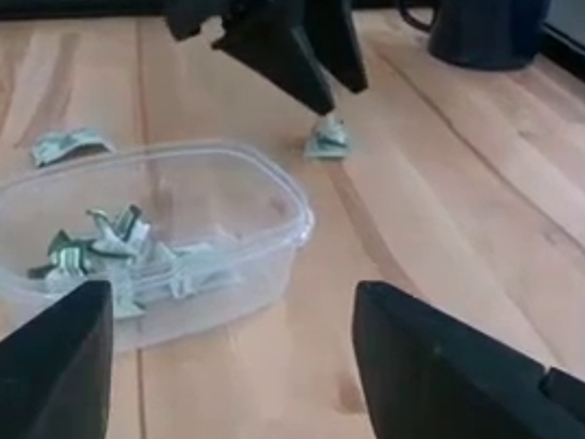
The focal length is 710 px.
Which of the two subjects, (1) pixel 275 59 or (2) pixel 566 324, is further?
(1) pixel 275 59

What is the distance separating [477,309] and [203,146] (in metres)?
0.184

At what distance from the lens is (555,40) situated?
628 millimetres

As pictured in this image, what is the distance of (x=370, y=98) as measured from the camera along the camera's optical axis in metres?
0.543

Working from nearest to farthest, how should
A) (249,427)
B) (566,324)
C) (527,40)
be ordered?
(249,427) → (566,324) → (527,40)

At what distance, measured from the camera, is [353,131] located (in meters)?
0.494

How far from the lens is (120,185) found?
398 millimetres

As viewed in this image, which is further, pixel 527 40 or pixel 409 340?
pixel 527 40

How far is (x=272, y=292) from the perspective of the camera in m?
0.327

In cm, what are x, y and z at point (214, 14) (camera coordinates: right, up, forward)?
(-4.4, 11.5, 38.9)

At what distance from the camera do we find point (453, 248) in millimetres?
383

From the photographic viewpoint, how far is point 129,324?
0.964 feet

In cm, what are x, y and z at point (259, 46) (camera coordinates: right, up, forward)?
(-2.0, 10.2, 41.3)

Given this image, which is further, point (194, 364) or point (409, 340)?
point (194, 364)

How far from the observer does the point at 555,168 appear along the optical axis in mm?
465

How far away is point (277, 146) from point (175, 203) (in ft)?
0.313

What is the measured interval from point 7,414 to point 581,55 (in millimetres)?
618

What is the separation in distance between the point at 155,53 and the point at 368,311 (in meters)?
0.535

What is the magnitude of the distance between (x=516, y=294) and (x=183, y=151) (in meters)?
0.203

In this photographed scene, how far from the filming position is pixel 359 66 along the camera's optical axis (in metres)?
0.457

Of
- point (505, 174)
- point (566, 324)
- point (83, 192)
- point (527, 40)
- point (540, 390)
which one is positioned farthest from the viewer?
point (527, 40)

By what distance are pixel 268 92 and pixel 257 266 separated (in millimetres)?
268

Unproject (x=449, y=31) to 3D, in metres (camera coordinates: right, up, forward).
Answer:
(0.128, 0.158, 0.609)
